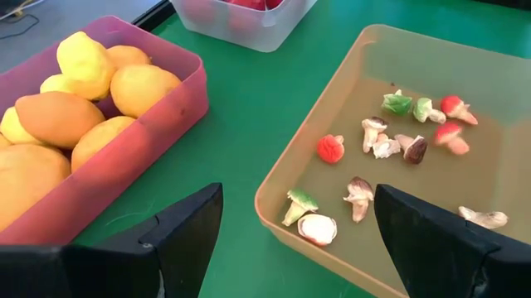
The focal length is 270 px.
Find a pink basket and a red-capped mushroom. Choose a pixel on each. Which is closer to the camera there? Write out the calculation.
Pink basket: pixel (52, 223), depth ~ 22.7 cm
Red-capped mushroom: pixel (449, 131), depth ~ 27.4 cm
Compare the depths: 22.7 < 27.4
Answer: pink basket
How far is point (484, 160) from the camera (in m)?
0.27
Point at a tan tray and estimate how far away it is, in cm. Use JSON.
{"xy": [397, 59], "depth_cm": 30.6}
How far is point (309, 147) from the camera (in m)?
0.27
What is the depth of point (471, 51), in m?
0.26
